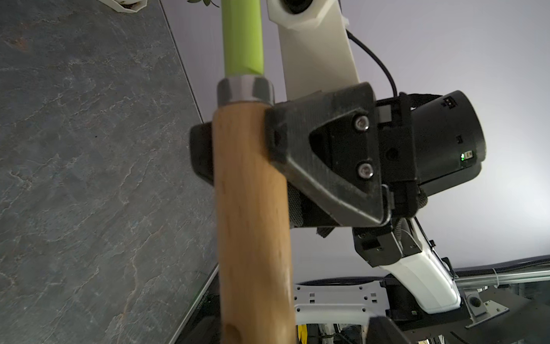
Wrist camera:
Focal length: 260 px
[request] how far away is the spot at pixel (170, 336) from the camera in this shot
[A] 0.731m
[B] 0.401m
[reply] [B]
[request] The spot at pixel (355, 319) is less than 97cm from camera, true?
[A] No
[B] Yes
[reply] [B]
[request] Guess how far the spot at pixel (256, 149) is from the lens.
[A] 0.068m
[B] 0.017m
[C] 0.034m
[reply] [A]
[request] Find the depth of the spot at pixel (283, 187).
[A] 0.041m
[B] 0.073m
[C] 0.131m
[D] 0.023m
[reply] [B]
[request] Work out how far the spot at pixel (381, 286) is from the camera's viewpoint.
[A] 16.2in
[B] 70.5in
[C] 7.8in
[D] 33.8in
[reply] [A]
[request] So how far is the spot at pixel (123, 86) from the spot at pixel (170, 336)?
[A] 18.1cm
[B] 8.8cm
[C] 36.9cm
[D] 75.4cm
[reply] [C]
